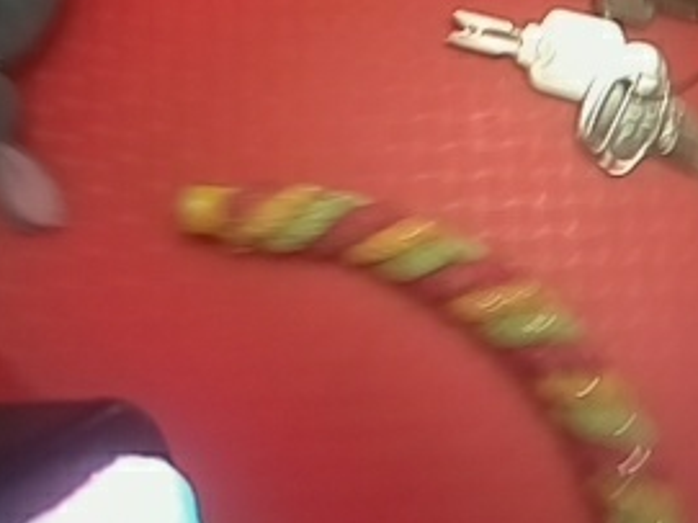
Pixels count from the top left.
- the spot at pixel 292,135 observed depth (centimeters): 25.6
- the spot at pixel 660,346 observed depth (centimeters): 24.6
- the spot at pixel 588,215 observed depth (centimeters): 25.0
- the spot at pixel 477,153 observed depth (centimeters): 25.3
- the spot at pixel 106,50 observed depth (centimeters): 25.9
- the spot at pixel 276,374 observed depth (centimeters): 25.0
